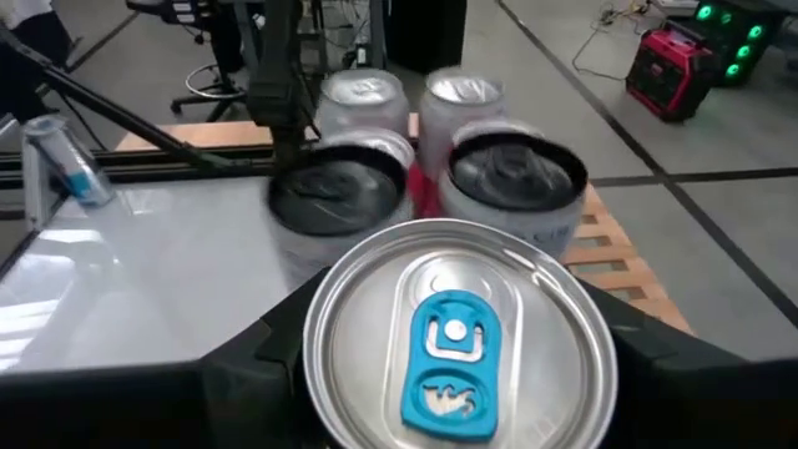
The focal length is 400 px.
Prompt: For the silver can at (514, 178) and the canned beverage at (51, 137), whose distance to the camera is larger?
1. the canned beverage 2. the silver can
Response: 1.

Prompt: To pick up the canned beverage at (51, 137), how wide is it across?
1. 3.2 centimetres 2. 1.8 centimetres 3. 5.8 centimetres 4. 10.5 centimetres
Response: 3.

